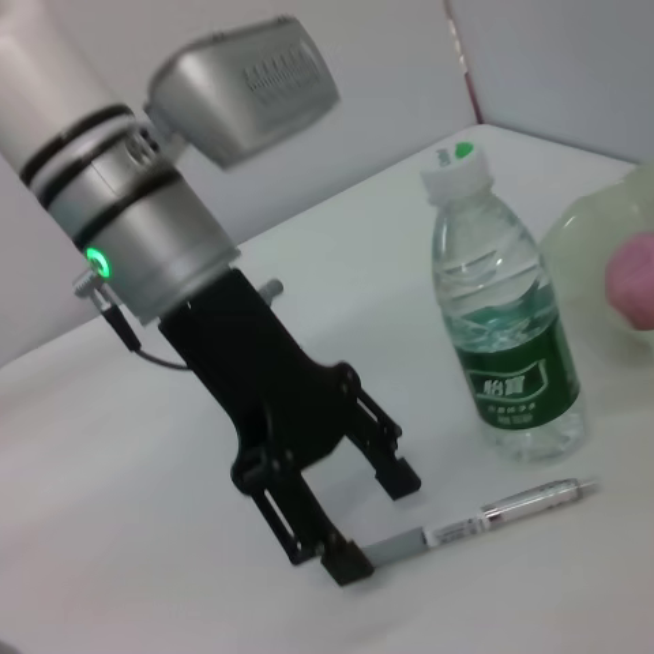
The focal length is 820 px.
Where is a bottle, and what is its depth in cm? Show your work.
Position in the image: (493, 289)
Edge pixels: (444, 319), (550, 287)
Size in the image = sqrt((550 - 444)^2 + (319 - 287)^2) = 111 px
True size ≈ 5.6 cm
Distance from the camera = focal length * true size / size in the image = 820 * 5.6 / 111 = 41.4 cm
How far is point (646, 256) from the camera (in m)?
0.495
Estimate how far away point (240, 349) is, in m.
0.370
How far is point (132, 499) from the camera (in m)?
0.565
